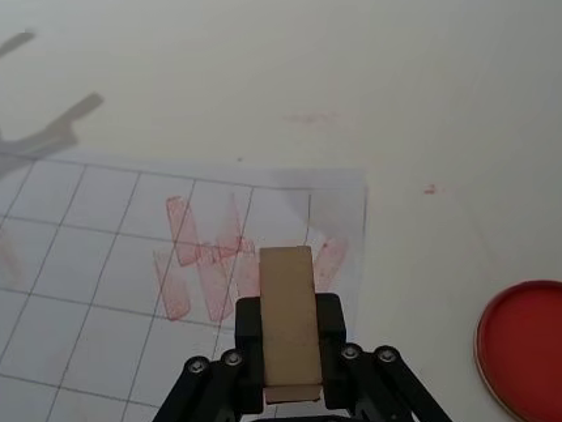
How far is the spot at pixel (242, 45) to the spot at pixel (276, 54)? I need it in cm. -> 2.3
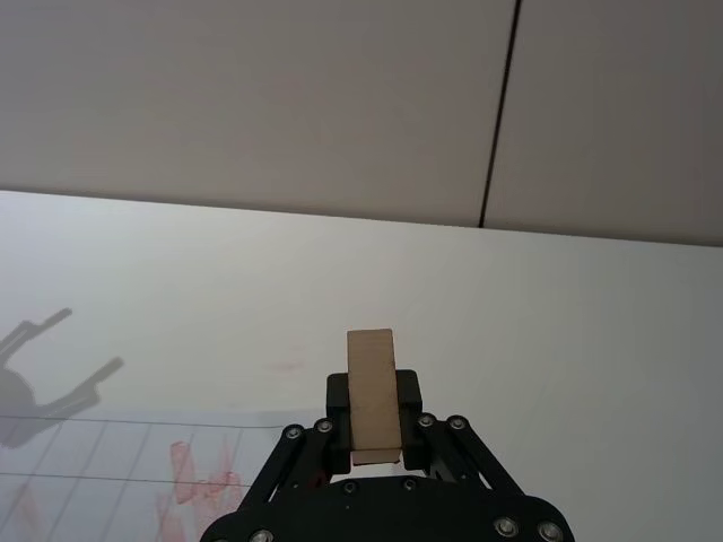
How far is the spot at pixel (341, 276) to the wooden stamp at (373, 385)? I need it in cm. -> 25.0
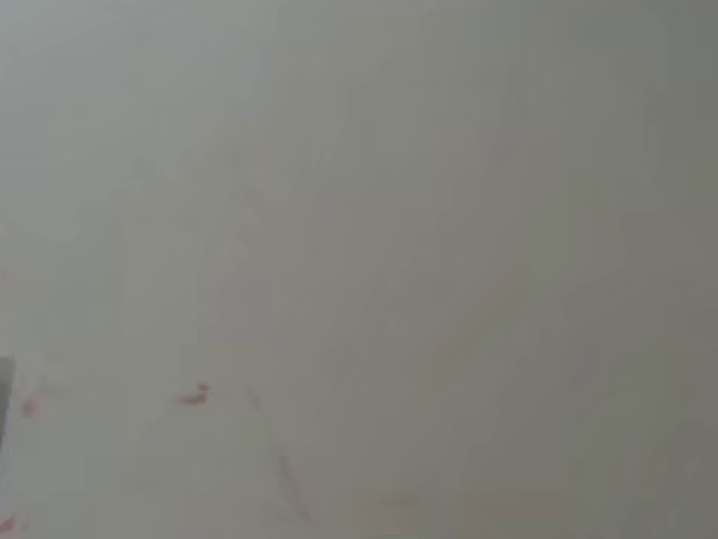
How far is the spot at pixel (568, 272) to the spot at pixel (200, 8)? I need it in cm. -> 16.8
